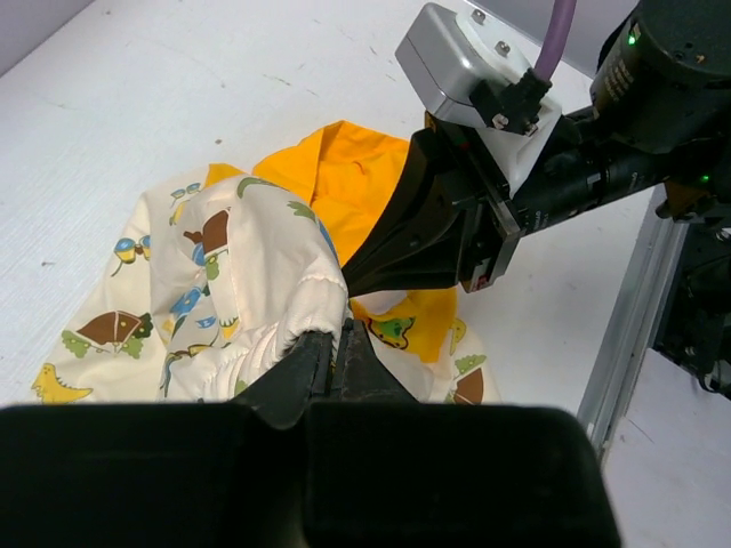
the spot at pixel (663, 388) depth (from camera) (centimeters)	49.5
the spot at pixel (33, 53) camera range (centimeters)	47.5
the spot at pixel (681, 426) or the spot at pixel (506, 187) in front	spot at pixel (506, 187)
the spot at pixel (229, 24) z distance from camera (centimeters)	53.7
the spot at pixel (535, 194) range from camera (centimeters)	23.0
